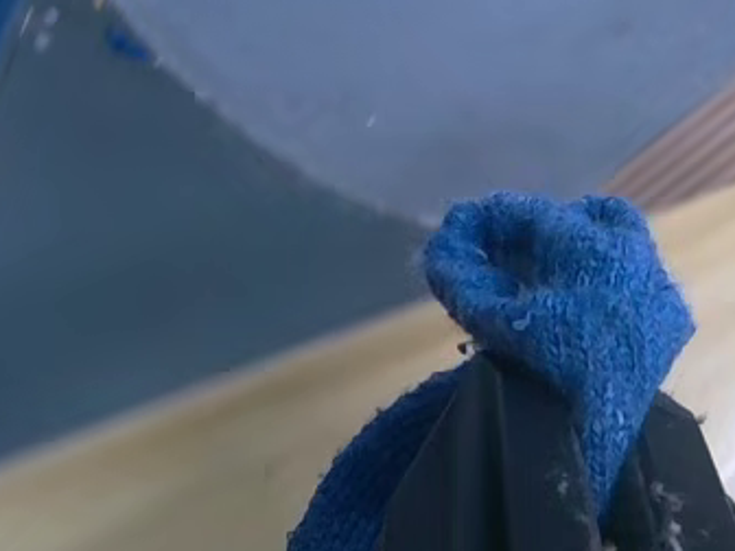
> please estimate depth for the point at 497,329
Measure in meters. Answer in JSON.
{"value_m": 0.079}
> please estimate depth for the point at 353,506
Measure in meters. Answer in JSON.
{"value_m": 0.090}
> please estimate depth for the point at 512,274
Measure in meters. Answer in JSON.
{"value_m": 0.090}
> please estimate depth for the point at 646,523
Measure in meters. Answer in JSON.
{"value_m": 0.063}
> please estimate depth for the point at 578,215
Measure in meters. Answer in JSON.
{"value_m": 0.093}
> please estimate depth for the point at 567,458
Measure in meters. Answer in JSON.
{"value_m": 0.065}
